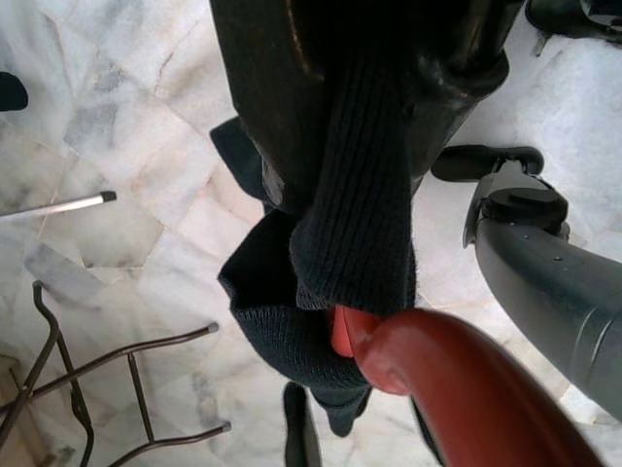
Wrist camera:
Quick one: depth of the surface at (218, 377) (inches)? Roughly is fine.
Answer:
45 inches
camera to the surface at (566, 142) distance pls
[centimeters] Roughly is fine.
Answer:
66 centimeters
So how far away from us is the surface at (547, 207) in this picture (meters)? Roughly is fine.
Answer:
0.34 meters
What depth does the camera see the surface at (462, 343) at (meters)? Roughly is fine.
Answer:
0.05 meters
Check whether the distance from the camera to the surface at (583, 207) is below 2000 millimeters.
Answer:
yes
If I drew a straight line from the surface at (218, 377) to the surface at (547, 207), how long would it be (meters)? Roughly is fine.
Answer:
1.03 meters
